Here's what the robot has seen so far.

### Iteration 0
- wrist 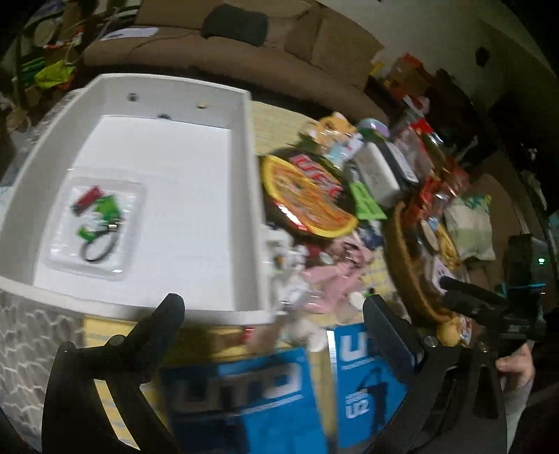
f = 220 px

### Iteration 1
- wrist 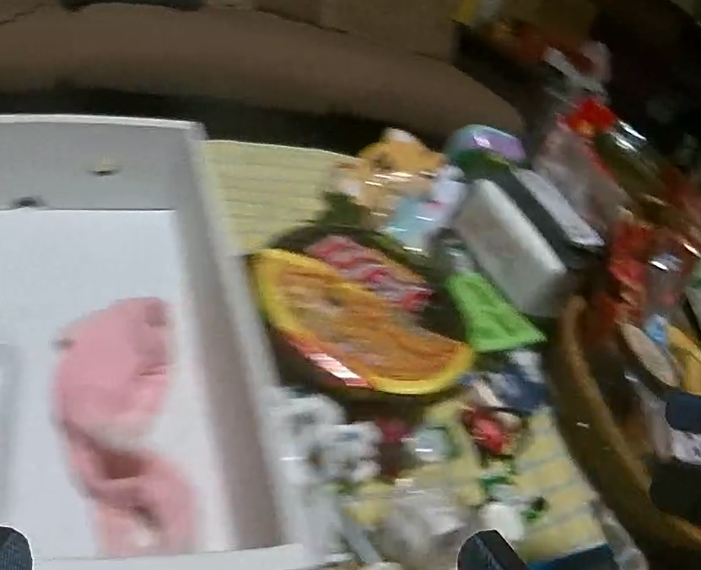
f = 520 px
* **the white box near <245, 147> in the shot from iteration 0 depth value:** 28.4 cm.
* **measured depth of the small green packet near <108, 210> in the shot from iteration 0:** 23.5 cm.
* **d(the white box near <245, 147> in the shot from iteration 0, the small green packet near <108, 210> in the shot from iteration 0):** 21.6 cm.
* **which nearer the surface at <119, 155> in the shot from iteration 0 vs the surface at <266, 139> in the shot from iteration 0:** The surface at <119, 155> in the shot from iteration 0.
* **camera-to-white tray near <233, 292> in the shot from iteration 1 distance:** 30.6 cm.
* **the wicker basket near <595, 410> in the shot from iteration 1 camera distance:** 42.4 cm.
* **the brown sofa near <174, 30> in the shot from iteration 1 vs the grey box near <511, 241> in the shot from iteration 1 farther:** The brown sofa.
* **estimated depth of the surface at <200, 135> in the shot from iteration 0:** 38.2 cm.
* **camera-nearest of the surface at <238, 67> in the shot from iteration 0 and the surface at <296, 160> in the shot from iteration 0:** The surface at <296, 160> in the shot from iteration 0.
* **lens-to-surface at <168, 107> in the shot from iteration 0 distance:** 33.9 cm.
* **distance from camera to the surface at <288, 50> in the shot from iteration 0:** 107.1 cm.
